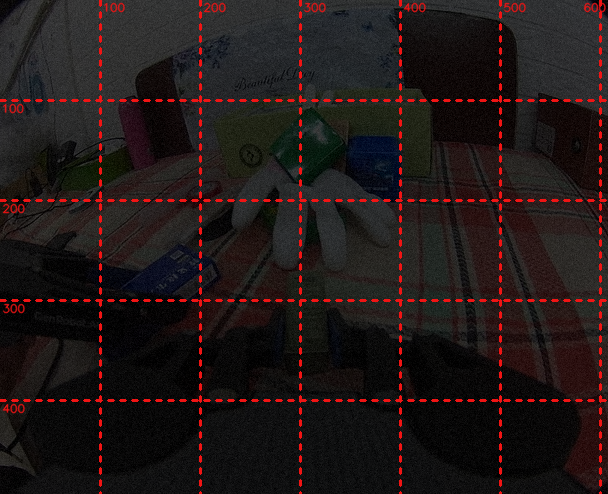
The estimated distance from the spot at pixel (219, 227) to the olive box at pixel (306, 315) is 17.0cm.
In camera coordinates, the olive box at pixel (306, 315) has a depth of 12.8cm.
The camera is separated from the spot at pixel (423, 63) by 36.9cm.
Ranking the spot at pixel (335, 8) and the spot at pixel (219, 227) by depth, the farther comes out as the spot at pixel (335, 8).
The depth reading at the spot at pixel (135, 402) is 4.7cm.
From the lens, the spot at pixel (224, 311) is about 18.6cm away.
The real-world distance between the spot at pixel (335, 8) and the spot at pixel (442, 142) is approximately 31.2cm.
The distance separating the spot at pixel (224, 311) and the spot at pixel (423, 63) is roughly 47.2cm.
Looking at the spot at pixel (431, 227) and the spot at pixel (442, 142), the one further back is the spot at pixel (442, 142).
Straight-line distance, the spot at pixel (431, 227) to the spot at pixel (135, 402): 24.9cm.
